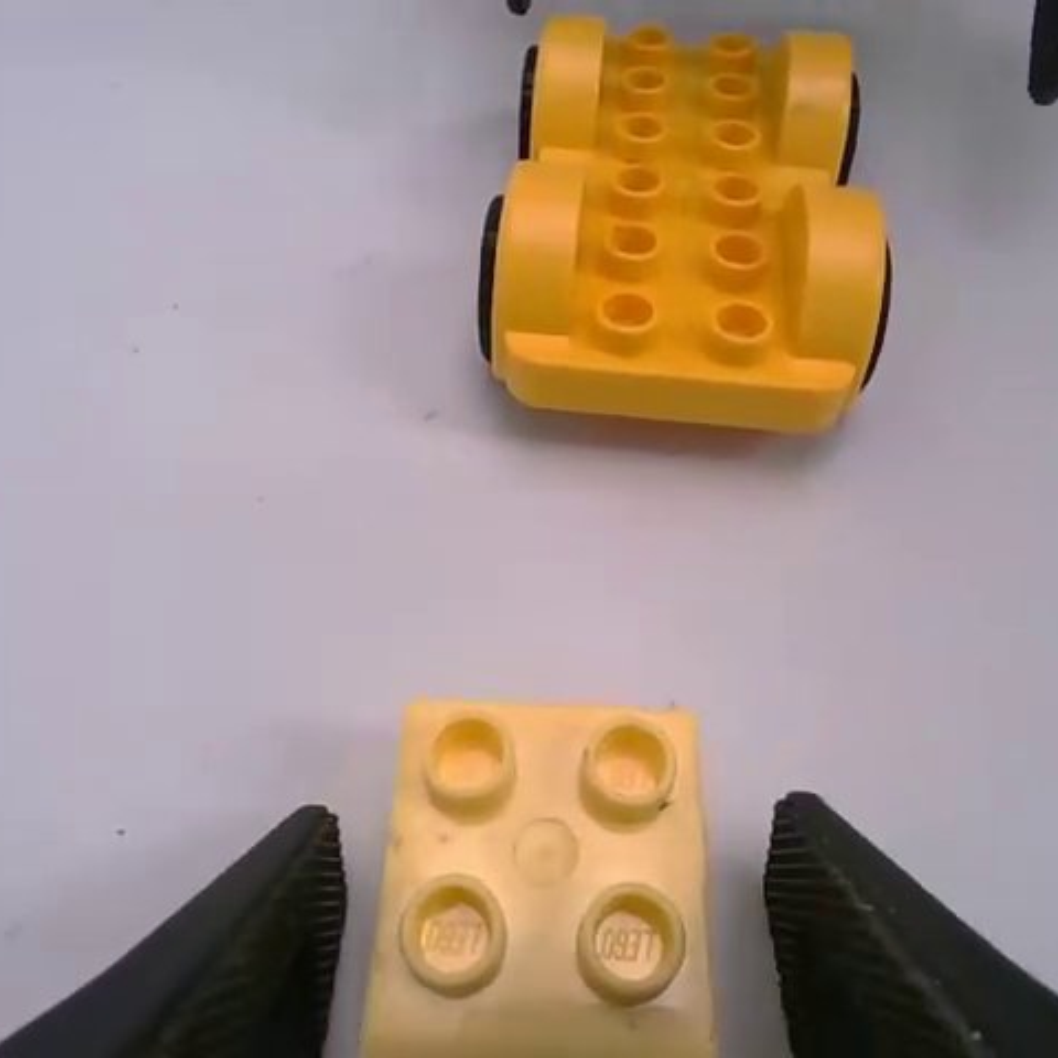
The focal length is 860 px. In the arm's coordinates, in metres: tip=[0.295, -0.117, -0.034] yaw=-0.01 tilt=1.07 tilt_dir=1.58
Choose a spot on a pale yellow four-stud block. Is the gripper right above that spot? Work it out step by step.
Pale yellow four-stud block: pixel (547, 847)
Spot straight below the gripper: (556, 849)
Gap right in the image ≈ 0.000 m
Gap up in the image ≈ -0.003 m
Image right, in the arm's axes = (cos(yaw), sin(yaw)) = (cos(-0.01), sin(-0.01)) = (1.000, -0.010)
Image up, in the arm's axes = (-sin(yaw), cos(yaw)) = (0.010, 1.000)
Move = gap right * image right + gap up * image up = 0.000 * (1.000, -0.010) + (-0.003) * (0.010, 1.000) = (0.000, -0.003) m
Goal = tip + move = (0.295, -0.117) + (0.000, -0.003) = (0.295, -0.120) m
Distance to move = sqrt(0.000^2 + (-0.003)^2) = 0.003 m
Lined up (within 0.02 m)? 0.003 < 0.02, so yes
